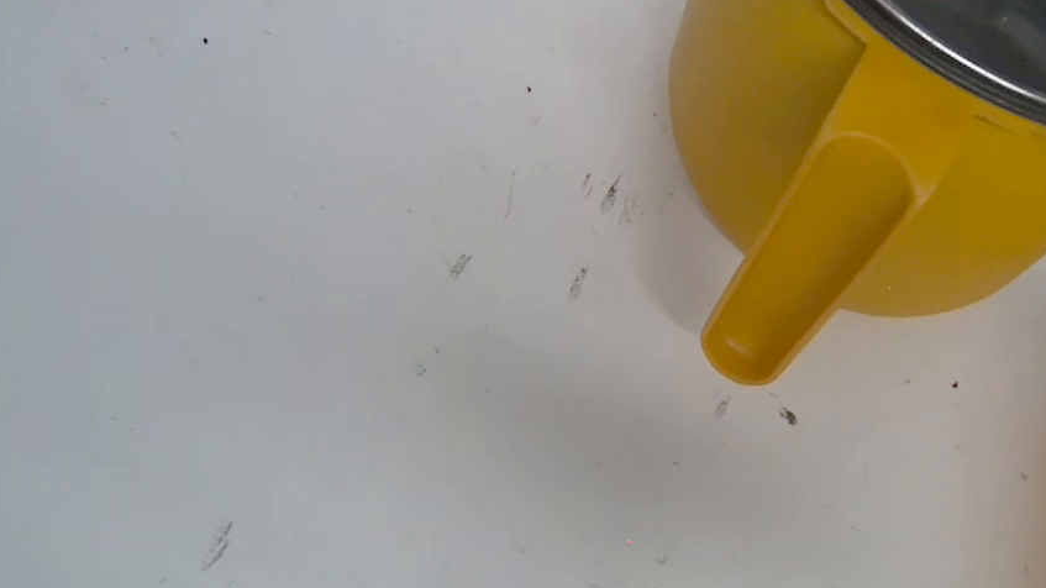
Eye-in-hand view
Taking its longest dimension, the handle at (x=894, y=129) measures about 3.8 inches.
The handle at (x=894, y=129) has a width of 1.0 inches.
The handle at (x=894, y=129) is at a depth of 7.4 inches.
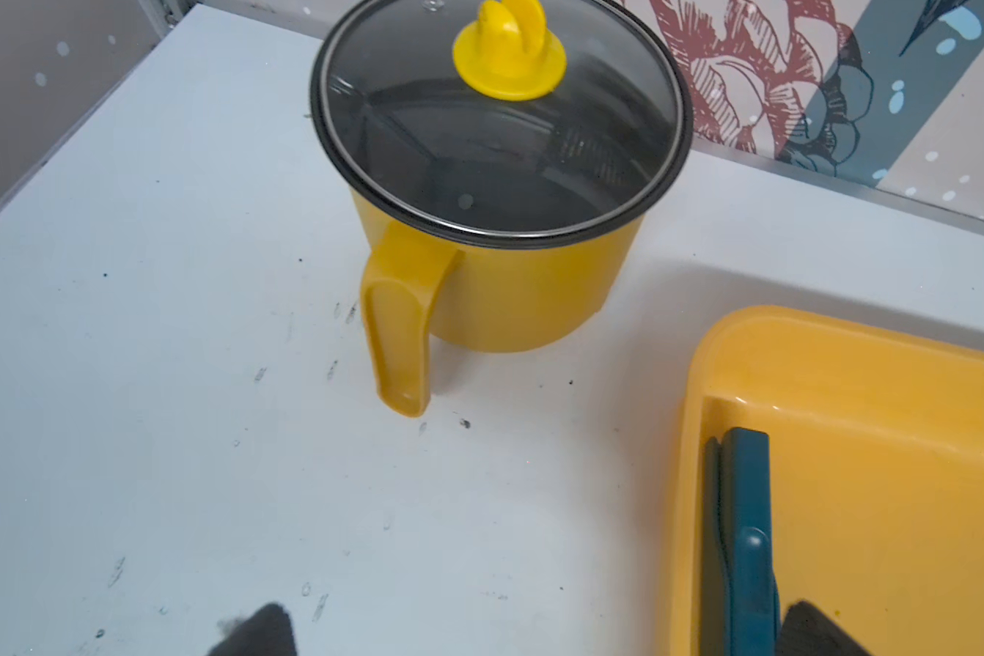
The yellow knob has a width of 1.6 inches.
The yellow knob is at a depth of 7.9 inches.
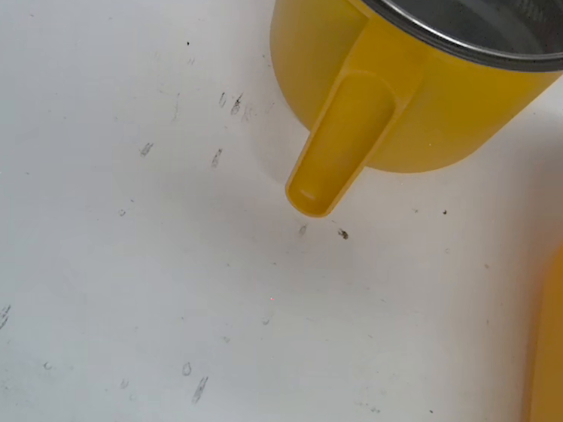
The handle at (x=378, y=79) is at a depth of 7.6 inches.
